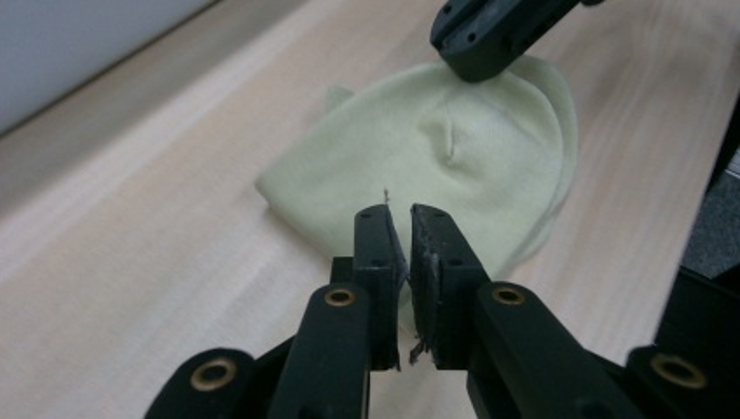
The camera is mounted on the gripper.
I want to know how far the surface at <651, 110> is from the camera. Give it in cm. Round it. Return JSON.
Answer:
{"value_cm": 19}
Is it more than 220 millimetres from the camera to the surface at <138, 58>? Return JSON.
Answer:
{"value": false}
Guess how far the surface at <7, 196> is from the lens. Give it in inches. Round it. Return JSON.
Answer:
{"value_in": 5}
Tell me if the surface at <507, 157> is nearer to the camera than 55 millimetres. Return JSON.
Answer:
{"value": false}
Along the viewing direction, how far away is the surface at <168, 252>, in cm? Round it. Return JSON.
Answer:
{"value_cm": 14}
